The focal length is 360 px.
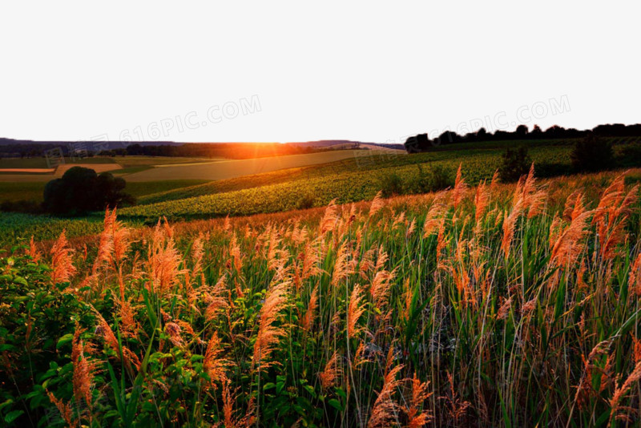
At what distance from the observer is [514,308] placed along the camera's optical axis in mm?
3607

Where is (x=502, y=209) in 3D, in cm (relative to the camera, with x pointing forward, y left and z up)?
(679, -342, 8)

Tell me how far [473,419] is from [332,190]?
4157cm

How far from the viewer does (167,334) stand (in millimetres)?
2365

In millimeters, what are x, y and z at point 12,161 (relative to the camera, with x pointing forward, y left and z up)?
(69750, 59399, 10119)

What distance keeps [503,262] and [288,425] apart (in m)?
3.60

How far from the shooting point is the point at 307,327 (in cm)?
276

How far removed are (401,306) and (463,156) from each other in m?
67.8

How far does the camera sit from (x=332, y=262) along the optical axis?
4.40 metres

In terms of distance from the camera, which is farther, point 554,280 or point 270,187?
point 270,187

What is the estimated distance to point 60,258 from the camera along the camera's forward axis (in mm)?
3164

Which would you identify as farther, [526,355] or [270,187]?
[270,187]

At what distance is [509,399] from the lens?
2428 mm

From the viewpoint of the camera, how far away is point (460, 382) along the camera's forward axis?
2.75m

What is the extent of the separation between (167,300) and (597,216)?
13.0 ft

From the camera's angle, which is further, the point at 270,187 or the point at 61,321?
the point at 270,187

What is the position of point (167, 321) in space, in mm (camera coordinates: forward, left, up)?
(3021, 1275, -893)

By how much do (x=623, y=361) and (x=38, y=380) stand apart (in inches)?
171

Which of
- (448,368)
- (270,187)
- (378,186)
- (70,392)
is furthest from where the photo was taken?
(270,187)

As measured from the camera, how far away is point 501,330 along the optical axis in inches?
138

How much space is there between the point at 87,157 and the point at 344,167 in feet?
145

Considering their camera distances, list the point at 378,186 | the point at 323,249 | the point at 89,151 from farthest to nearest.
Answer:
the point at 89,151 > the point at 378,186 > the point at 323,249

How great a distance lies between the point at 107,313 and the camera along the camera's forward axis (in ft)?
10.7
